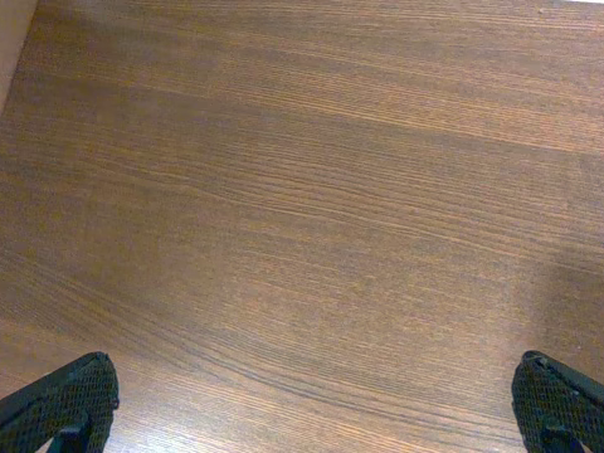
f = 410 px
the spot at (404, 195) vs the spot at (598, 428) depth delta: 12 inches
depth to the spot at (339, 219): 15 inches
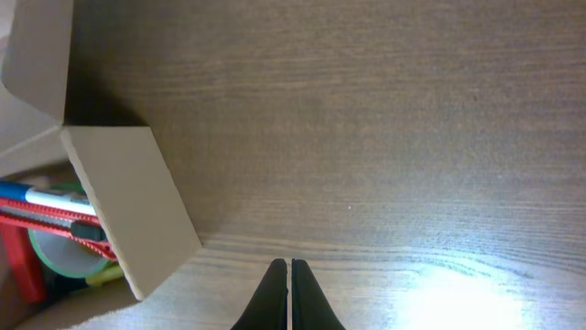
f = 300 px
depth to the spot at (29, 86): 8 inches
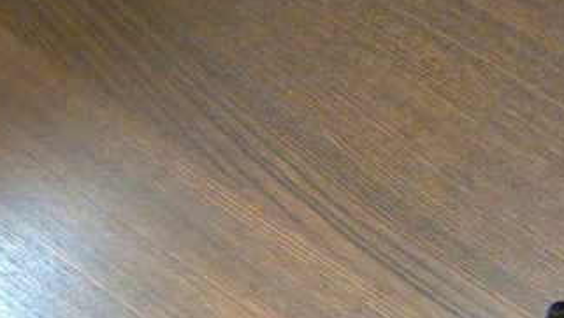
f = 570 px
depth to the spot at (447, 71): 11 inches
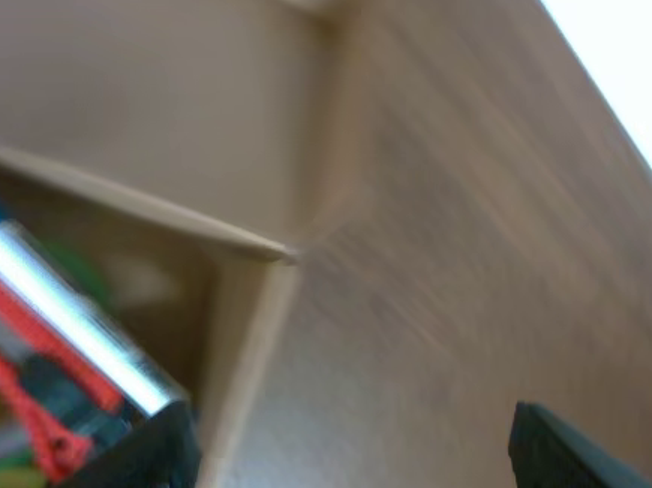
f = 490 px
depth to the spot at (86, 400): 7 inches
